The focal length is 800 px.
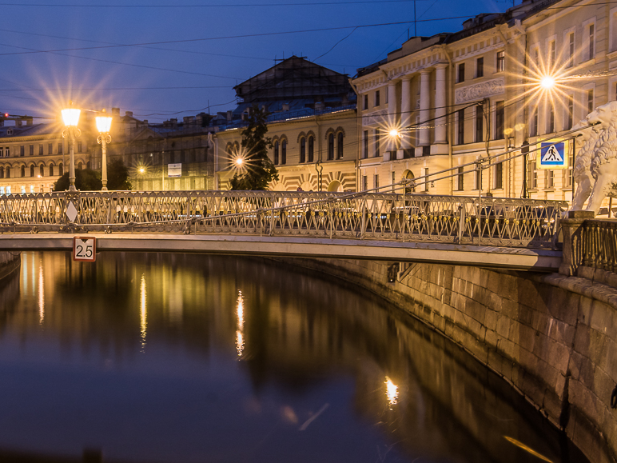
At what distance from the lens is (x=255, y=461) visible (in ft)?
42.4

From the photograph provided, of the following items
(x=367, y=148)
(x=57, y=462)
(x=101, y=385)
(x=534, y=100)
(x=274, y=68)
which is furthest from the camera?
(x=274, y=68)

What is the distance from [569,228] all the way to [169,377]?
10.0m

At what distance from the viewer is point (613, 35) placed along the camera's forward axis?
2785 cm

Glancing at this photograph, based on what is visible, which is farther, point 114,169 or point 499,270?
point 114,169

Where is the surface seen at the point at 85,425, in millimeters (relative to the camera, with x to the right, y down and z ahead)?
(-4283, 3716, 14862)

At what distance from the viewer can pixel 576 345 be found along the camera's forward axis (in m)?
12.7

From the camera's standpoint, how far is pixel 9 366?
19678mm

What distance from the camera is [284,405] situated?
16463 mm

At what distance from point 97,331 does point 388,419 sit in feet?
41.8

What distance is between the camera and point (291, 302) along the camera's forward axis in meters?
31.6

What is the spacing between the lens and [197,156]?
6920cm

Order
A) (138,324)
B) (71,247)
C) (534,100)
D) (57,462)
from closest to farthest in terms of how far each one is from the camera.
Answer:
1. (57,462)
2. (71,247)
3. (138,324)
4. (534,100)

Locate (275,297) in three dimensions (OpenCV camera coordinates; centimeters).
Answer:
(-141, 276, 3318)

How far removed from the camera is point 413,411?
1599 cm

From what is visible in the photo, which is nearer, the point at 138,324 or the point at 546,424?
the point at 546,424

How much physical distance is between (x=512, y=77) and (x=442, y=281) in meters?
15.3

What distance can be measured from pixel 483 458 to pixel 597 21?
20.2 m

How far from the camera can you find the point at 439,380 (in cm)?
1816

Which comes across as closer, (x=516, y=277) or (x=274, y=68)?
(x=516, y=277)

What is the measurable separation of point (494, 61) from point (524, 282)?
22.6 m

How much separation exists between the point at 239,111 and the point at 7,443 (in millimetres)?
53138

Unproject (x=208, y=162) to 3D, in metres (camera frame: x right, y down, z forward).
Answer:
(-8.46, -5.81, 67.25)
